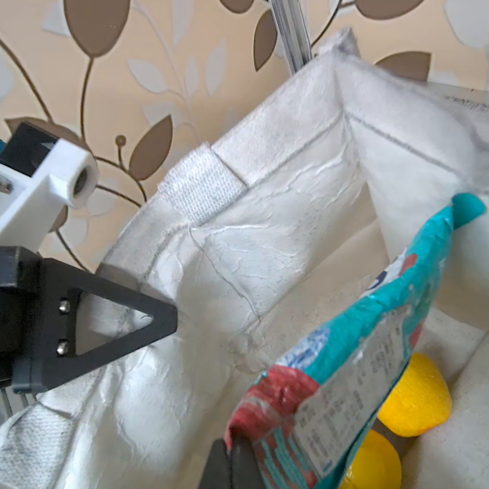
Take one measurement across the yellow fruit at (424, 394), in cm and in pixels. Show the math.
Actual size ≈ 6.2 cm
Edges: (400, 436), (439, 371)
Size in pixels = √((439 − 400)² + (436 − 371)²) = 76 px
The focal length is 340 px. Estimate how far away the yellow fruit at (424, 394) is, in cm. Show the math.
Depth = focal length × actual size ÷ size in pixels = 340 × 6.2 ÷ 76 = 27.7 cm
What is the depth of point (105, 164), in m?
0.520
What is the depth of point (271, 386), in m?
0.089
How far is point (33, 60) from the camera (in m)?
0.406
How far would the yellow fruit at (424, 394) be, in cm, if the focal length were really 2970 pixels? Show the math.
Depth = focal length × actual size ÷ size in pixels = 2970 × 6.2 ÷ 76 = 242.3 cm
